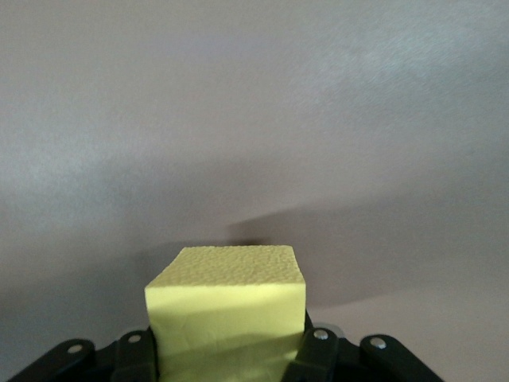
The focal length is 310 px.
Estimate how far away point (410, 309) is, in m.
0.210
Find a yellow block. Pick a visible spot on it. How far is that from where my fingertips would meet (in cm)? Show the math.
Where the fingertips would meet: at (236, 304), depth ≈ 16.4 cm
Yellow block: at (227, 305), depth ≈ 10.8 cm
Forward = object depth - fingertip depth = 10.8 - 16.4 = -5.6 cm
Right of the fingertips ≈ 0.0 cm
Down from the fingertips ≈ -2.0 cm
Total distance = √(forward² + right² + down²) = √((-5.6)² + 0.0² + (-2.0)²) = 5.9 cm
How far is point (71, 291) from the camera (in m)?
0.219
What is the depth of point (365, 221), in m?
0.199
